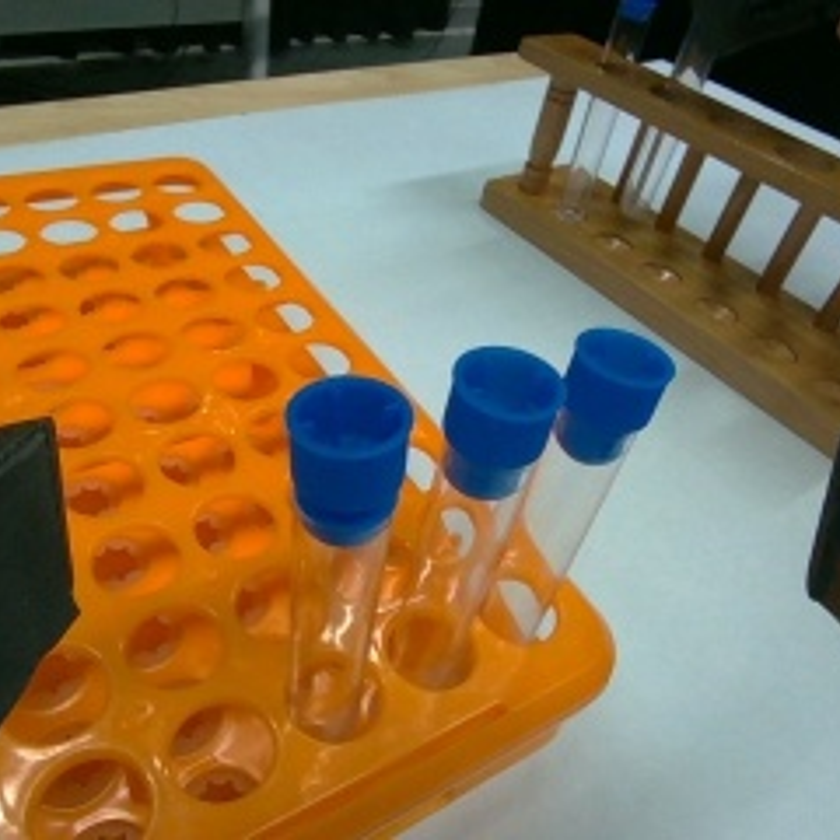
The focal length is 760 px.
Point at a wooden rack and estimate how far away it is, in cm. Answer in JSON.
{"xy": [827, 379], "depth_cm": 30.3}
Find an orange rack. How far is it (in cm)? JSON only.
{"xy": [82, 295], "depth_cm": 22.3}
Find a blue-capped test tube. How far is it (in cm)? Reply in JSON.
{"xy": [348, 418], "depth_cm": 9.8}
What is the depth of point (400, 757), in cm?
13.6
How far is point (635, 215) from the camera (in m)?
0.39
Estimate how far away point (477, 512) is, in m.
0.12
